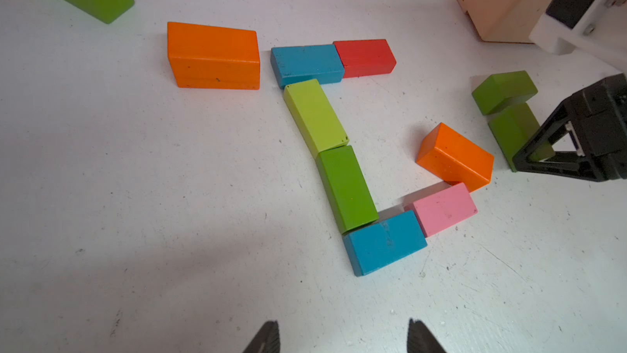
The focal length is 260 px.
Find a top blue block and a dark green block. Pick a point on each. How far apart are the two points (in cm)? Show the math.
Top blue block: pixel (299, 63), depth ≈ 22.3 cm
Dark green block: pixel (351, 202), depth ≈ 19.5 cm
Offset across the image ≈ 11.8 cm
Depth offset = 22.3 - 19.5 = 2.8 cm
Straight-line distance = √(offset across the image² + depth offset²) = √(11.8² + 2.8²) = 12.1 cm
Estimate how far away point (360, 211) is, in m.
0.194
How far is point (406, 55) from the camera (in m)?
0.292
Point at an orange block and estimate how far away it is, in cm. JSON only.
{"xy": [214, 55], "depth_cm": 18.3}
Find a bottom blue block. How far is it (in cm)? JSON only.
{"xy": [377, 244], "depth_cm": 18.9}
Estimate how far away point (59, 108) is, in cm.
16.9
